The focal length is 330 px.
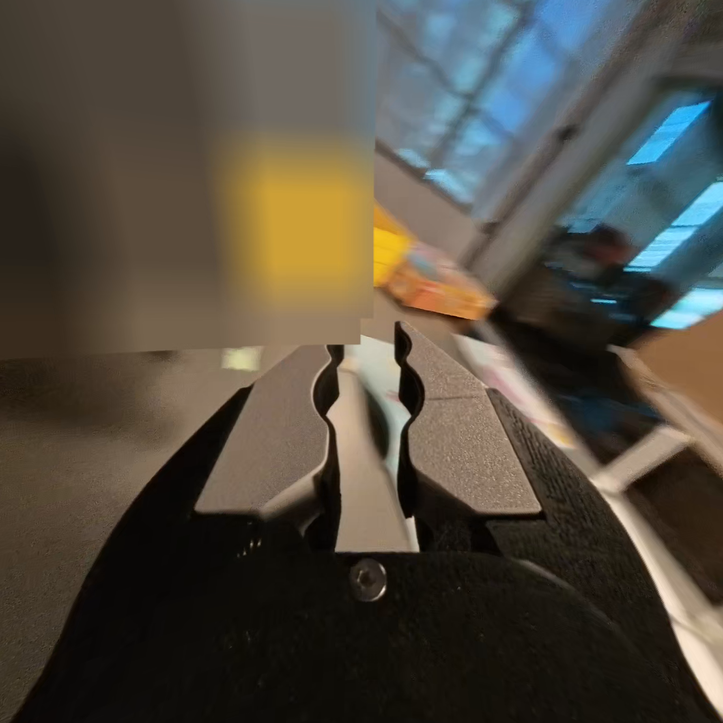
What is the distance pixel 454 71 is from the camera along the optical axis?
2595mm

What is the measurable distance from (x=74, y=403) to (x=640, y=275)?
4.96 metres

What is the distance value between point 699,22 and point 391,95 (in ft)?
7.55

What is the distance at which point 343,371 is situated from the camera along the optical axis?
0.35m

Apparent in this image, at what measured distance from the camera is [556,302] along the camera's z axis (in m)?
3.71

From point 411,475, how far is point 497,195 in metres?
4.03

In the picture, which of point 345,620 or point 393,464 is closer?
point 345,620

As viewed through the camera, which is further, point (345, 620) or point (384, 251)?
point (384, 251)

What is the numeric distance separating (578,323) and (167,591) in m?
4.67

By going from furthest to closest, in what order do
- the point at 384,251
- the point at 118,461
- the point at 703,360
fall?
the point at 384,251 → the point at 703,360 → the point at 118,461

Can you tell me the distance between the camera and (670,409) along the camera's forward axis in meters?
0.33

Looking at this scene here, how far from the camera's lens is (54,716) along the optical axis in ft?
0.14

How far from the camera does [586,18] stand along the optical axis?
2551mm

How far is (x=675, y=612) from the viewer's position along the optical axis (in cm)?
34.4

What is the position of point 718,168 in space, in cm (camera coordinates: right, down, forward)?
(377.8, -203.7, 327.8)

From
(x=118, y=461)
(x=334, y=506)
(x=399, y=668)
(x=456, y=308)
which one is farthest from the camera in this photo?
(x=456, y=308)

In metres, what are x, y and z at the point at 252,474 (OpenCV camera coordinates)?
(-0.023, 0.024, 0.072)

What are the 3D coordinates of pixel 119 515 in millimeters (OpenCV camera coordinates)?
(-123, 78, 173)

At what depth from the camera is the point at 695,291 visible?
353.9 centimetres

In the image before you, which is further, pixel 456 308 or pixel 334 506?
pixel 456 308

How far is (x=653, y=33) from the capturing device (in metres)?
2.48

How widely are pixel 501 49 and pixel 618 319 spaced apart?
2.95 meters

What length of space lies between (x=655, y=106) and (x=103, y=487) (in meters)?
4.31
